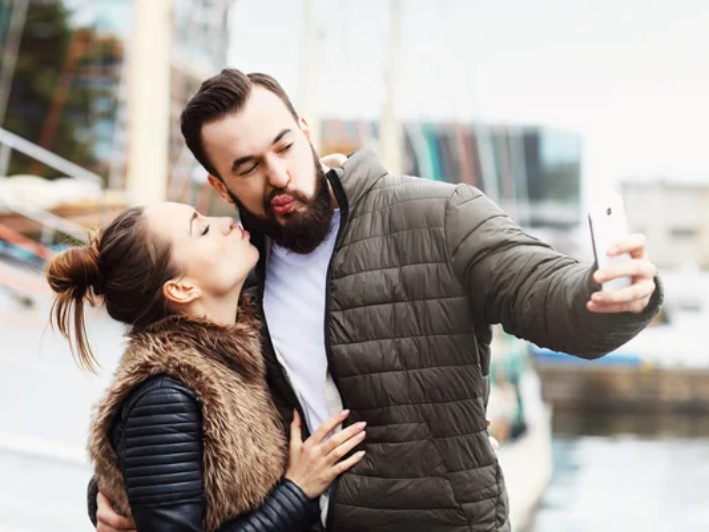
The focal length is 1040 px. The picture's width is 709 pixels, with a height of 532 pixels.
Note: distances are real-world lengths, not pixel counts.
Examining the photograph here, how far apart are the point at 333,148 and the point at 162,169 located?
18.6ft

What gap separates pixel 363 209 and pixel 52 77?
515 inches

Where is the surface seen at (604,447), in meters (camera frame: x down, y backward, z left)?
(3.81, -21.79, -5.25)

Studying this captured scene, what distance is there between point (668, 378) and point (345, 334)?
25891mm

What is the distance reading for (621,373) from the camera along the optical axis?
1041 inches

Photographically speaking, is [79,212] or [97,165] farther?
[97,165]

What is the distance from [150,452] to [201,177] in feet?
19.9

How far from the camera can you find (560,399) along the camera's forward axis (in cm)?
2663

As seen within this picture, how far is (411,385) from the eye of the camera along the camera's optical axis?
1713mm

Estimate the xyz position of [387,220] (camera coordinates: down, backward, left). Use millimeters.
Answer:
(-79, -1781, -57)

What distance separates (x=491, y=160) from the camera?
15056 millimetres

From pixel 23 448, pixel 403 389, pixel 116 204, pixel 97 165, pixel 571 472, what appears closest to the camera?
pixel 403 389

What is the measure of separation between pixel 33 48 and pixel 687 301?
25839 mm

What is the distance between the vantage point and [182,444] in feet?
5.51

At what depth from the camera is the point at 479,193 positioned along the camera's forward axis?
174cm

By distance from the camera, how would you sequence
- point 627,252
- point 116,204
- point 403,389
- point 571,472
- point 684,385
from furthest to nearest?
point 684,385
point 571,472
point 116,204
point 403,389
point 627,252

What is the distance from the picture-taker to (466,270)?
1.67 meters

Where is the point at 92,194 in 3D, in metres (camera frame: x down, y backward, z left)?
(-0.46, -6.64, 1.68)

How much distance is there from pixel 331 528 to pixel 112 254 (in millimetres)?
631

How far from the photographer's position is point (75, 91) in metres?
14.4

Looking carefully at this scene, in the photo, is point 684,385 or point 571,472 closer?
point 571,472

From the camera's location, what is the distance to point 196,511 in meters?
1.68

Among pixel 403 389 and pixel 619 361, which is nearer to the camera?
pixel 403 389
